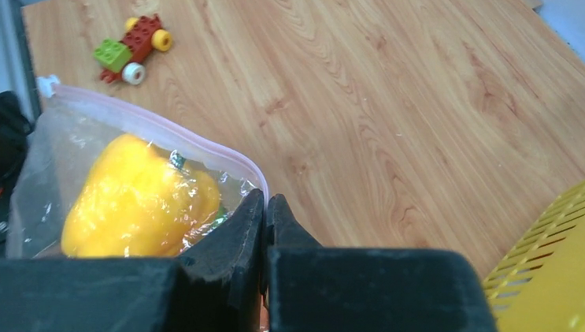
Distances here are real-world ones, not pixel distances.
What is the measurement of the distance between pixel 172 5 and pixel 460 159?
0.459m

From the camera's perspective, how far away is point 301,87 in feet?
1.483

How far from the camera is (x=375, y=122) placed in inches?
17.15

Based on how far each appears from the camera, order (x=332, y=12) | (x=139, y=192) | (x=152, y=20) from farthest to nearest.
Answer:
(x=332, y=12) > (x=152, y=20) > (x=139, y=192)

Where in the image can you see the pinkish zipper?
[174,129]

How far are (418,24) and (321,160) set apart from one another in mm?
264

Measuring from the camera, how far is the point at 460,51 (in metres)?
0.480

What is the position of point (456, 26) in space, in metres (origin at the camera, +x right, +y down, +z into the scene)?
(0.240, -0.205, 0.497)

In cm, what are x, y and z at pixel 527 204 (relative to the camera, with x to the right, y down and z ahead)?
(27.4, 4.5, 40.2)

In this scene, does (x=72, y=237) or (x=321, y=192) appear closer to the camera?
(x=72, y=237)

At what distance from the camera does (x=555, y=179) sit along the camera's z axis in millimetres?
414

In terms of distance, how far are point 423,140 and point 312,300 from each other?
0.430m

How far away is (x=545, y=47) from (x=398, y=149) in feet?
0.921

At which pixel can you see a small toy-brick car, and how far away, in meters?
(133, 46), 0.431 meters

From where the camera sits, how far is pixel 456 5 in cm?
51.2

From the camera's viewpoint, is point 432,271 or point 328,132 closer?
point 432,271

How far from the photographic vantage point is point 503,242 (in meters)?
0.385

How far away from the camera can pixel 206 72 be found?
0.457 meters

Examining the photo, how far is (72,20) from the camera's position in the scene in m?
0.485
